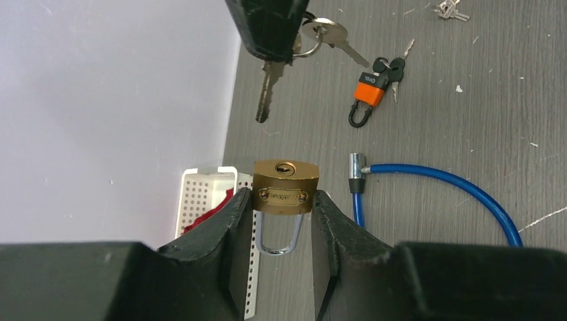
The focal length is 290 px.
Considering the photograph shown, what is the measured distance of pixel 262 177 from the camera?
128 mm

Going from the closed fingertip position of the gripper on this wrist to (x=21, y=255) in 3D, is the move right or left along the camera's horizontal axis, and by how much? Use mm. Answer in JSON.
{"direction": "left", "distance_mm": 28}

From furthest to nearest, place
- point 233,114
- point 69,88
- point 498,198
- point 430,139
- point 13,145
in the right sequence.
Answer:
point 233,114
point 69,88
point 13,145
point 430,139
point 498,198

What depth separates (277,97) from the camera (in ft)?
2.016

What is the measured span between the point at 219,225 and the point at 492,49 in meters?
0.410

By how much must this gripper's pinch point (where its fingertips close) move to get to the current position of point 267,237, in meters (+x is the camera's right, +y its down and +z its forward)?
(-0.028, 0.129, 0.419)

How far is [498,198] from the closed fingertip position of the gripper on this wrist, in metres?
0.302

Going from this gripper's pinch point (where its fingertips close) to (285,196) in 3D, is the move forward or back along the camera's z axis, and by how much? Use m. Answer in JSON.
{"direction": "back", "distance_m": 0.019}

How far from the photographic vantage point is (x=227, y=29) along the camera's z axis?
0.752 m

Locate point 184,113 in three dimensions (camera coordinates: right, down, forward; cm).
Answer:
(-23.1, -11.5, 67.7)

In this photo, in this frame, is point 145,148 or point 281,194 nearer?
point 281,194

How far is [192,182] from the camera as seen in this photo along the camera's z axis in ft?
2.228

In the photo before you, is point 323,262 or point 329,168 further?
point 329,168

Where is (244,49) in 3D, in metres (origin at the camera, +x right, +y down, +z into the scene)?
(-0.099, -0.287, 0.737)

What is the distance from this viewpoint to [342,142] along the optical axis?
48.2 cm

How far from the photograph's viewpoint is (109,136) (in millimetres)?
569

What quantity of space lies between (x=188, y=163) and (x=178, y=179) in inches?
1.75

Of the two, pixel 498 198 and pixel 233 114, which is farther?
pixel 233 114

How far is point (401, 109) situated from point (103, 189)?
1.836 feet

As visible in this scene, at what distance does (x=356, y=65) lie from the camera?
0.488m

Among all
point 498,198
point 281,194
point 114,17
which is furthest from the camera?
point 114,17

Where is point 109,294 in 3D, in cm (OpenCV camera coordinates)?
(-2.1, 1.6, 3.5)

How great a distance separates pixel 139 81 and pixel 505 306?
68.7 centimetres

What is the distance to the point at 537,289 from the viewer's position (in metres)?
0.031

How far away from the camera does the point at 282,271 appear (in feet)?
1.729

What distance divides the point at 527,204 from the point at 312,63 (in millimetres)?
404

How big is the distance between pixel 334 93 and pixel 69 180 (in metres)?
0.507
